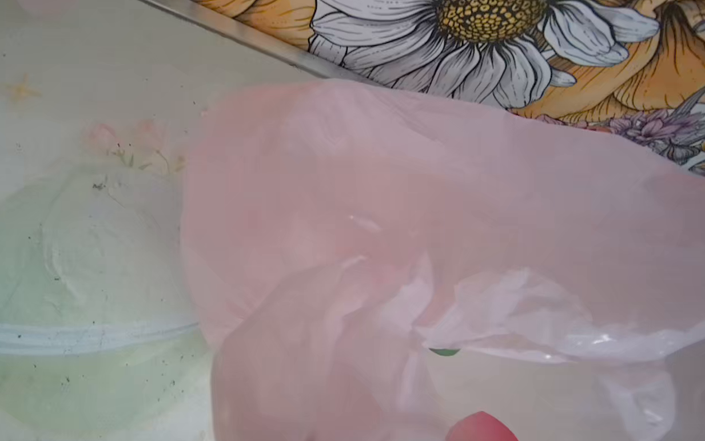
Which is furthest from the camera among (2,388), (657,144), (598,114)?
(657,144)

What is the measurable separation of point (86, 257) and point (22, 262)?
4.2cm

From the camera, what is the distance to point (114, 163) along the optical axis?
30.6cm

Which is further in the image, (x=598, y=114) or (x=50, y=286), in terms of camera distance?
(x=598, y=114)

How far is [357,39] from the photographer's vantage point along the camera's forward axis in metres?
0.45

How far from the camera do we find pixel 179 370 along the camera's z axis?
29.1 cm

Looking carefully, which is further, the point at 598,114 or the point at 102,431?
the point at 598,114

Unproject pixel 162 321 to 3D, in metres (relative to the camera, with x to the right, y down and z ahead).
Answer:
(-0.155, 0.077, 0.294)

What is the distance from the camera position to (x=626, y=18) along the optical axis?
42.3 centimetres

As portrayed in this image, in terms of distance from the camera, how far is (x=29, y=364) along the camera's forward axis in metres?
0.24

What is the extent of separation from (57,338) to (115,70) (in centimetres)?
22.0

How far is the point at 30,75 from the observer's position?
289 millimetres

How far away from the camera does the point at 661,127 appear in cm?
58.4

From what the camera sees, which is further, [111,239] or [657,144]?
[657,144]

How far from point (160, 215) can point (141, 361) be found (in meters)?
0.11

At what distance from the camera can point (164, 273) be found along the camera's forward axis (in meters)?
0.30

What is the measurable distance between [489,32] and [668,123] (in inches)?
12.16

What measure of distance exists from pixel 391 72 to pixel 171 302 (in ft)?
1.19

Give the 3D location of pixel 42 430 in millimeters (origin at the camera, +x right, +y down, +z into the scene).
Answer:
(-213, 135, 237)

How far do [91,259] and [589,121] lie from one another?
0.62 meters

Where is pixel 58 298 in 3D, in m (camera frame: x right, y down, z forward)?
(-0.220, 0.054, 0.261)

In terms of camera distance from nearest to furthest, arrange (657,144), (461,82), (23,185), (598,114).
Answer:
1. (23,185)
2. (461,82)
3. (598,114)
4. (657,144)

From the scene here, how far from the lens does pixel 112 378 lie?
26.6 cm
